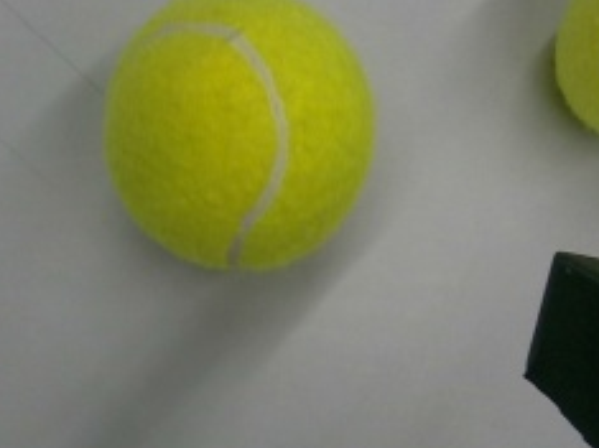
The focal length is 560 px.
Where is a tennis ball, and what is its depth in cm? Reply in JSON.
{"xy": [240, 123], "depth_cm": 11.0}
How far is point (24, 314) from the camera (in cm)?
16.2
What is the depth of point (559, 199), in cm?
19.3
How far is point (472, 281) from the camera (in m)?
0.186
